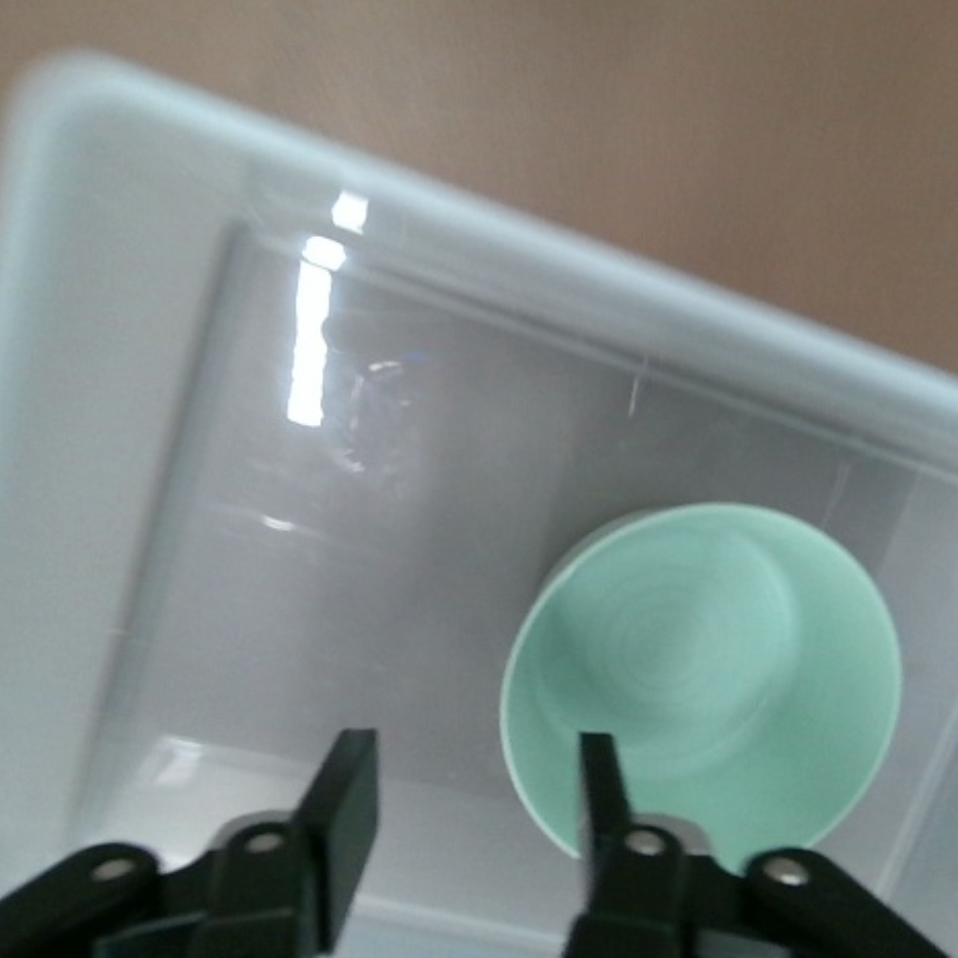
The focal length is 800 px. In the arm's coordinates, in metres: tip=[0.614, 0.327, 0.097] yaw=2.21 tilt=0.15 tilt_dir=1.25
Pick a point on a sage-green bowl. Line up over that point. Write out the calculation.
Sage-green bowl: at (706, 669)
Spot straight below the gripper: (469, 609)
Gap right in the picture ≈ 0.077 m
Gap up in the picture ≈ -0.024 m
Picture right, in the arm's axes = (cos(yaw), sin(yaw)) = (cos(2.21), sin(2.21)) = (-0.597, 0.803)
Picture up, in the arm's axes = (-sin(yaw), cos(yaw)) = (-0.803, -0.597)
Move = gap right × picture right + gap up × picture up = 0.077 × (-0.597, 0.803) + (-0.024) × (-0.803, -0.597) = (-0.027, 0.076) m
Target = tip + move = (0.614, 0.327) + (-0.027, 0.076) = (0.587, 0.403) m
Distance to move = √((-0.027)² + 0.076²) = 0.081 m
Lined up already (within 0.02 m)? 0.081 ≥ 0.02, so no
